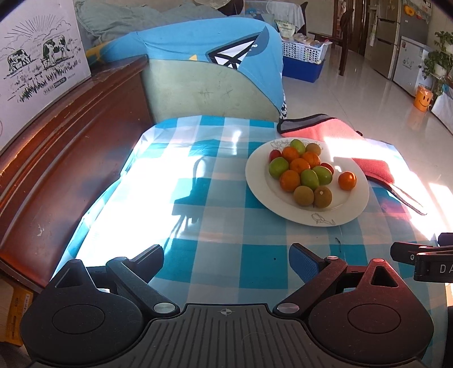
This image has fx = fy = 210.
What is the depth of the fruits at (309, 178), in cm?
30.0
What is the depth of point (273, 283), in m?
0.223
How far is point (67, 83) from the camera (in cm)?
24.2
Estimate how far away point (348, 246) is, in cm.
24.3
